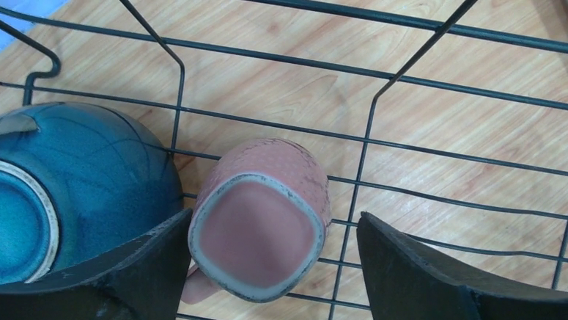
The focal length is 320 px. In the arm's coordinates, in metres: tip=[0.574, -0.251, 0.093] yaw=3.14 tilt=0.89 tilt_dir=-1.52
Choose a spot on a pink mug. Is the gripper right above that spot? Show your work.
Pink mug: pixel (261, 219)
Spot straight below the gripper: (276, 216)
Offset right in the image ≈ -0.003 m
Offset up in the image ≈ 0.003 m
Image right, in the arm's axes = (cos(yaw), sin(yaw)) = (cos(3.14), sin(3.14)) = (-1.000, 0.002)
Image up, in the arm's axes = (-sin(yaw), cos(yaw)) = (-0.002, -1.000)
Move = offset right · image right + offset up · image up = -0.003 · (-1.000, 0.002) + 0.003 · (-0.002, -1.000) = (0.003, -0.003) m
Target = tip + move = (0.574, -0.251) + (0.003, -0.003) = (0.577, -0.254) m
Distance to move = √(0.003² + (-0.003)²) = 0.004 m
Lined up (within 0.02 m)? 0.004 < 0.02, so yes
